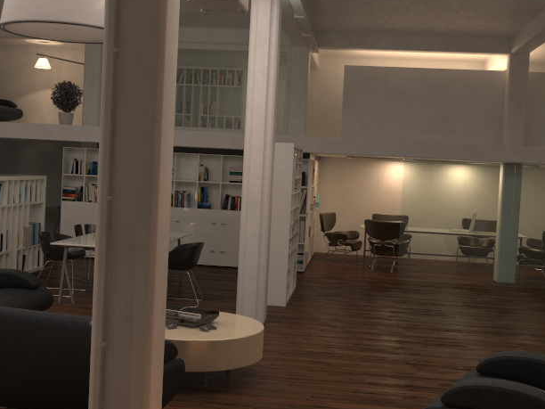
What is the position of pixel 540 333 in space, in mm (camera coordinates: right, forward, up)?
(4031, 11914, -1945)

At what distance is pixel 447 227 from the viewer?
1691cm

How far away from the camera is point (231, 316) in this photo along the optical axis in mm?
9061

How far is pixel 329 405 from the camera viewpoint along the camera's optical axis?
25.5 ft

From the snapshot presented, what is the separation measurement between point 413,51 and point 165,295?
13260 millimetres

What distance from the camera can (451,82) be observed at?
58.4 ft

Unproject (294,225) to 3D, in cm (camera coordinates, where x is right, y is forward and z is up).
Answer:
(40, 1444, -39)

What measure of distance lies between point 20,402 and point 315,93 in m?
16.3

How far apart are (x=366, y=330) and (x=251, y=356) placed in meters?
3.70

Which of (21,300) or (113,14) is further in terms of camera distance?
(21,300)

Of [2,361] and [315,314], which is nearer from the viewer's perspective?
[2,361]

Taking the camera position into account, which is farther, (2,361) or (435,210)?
(435,210)

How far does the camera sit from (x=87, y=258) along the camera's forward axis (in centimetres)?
1787

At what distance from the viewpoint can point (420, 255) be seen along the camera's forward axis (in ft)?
55.8

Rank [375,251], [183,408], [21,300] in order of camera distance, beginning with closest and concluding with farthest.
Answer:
1. [183,408]
2. [21,300]
3. [375,251]

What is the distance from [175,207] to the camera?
17618 mm

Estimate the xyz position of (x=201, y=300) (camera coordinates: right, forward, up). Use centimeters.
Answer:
(-119, 1325, -161)

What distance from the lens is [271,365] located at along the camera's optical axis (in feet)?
30.2

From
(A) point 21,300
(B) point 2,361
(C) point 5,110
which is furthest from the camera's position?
(C) point 5,110

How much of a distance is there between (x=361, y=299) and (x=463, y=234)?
3.81 metres

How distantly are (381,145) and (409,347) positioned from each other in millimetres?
6810

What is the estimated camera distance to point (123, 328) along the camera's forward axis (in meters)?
5.14

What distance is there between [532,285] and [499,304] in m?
2.67
